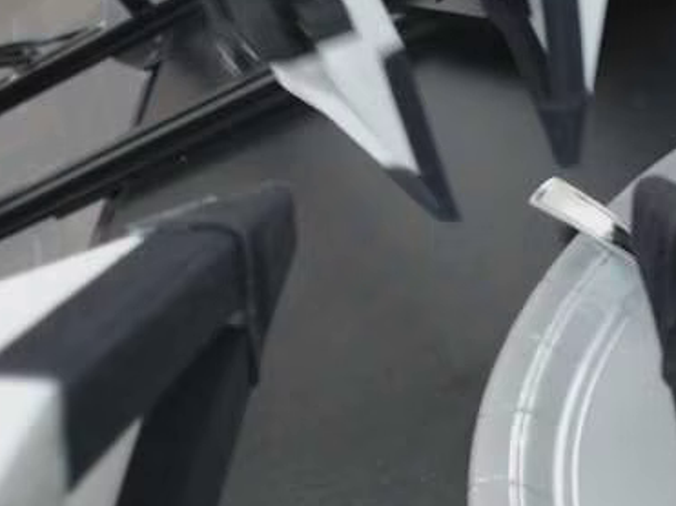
### Find the difference in distance from the camera, the spot at pixel (208, 190) versus the spot at pixel (352, 463). Answer in cm.
21.1 centimetres.

### Find the difference in distance from the camera, the spot at pixel (128, 188) versus the spot at pixel (476, 95). Answer in cm.
15.3 centimetres.

### Find the difference in distance from the camera, the spot at pixel (148, 201) versus the spot at pixel (438, 370). Answer in cm.
23.6 centimetres.

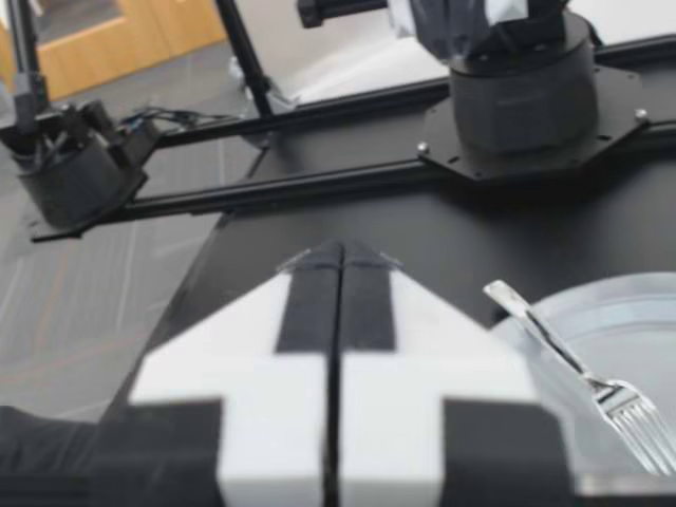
### Find the difference in distance from the camera, the spot at pixel (58, 98) versus the spot at pixel (145, 241). Answer in cm.
135.3 centimetres.

### Find the difference in distance from the camera, the spot at pixel (601, 109) versus the spot at pixel (626, 240). Answer in cm.
10.3 centimetres.

### Find the difference in distance from the camera, the spot at pixel (131, 236) versus the spot at pixel (408, 177). Answer in cm.
172.0 centimetres.

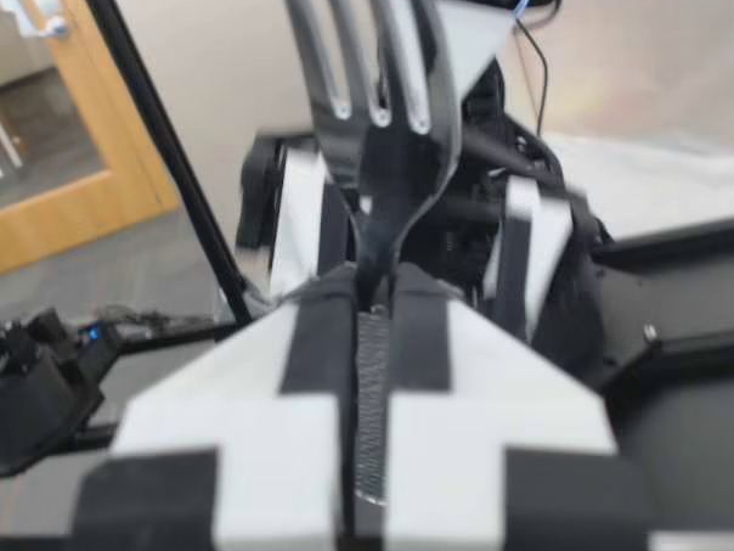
### Find the difference in distance from the camera, the spot at pixel (126, 180) versus the spot at pixel (656, 281). Answer in cm.
296.9 centimetres.

### Find the difference in distance from the camera, the spot at pixel (163, 335) versus the spot at pixel (555, 316). Answer in cm.
32.5 centimetres.

